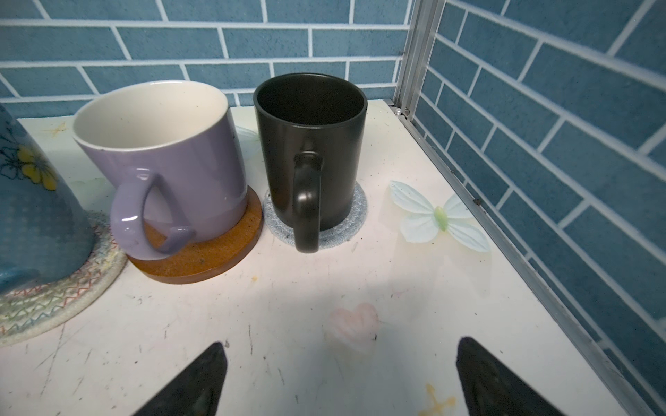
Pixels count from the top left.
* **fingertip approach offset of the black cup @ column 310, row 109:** 6.5 inches
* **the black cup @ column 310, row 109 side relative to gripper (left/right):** Left
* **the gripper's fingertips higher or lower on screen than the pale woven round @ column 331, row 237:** Lower
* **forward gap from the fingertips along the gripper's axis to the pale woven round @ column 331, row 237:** 4.8 inches
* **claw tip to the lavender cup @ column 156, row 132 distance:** 8.0 inches
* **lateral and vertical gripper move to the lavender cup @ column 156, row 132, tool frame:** Left 5.7 inches; up 2.4 inches
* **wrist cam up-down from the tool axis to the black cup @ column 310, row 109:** Up 2.9 inches
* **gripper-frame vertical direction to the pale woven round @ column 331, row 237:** Down
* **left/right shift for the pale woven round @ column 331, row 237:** Left 0.2 inches
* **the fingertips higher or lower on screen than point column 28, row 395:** Higher
